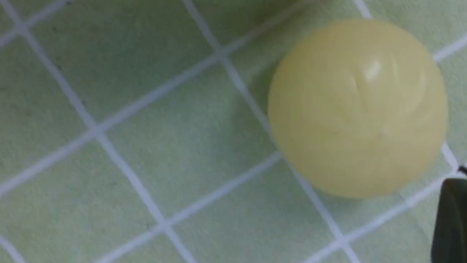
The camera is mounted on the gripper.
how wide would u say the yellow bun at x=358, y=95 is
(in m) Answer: 0.050
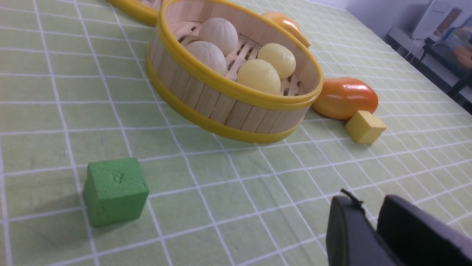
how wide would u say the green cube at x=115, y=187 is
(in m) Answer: 0.047
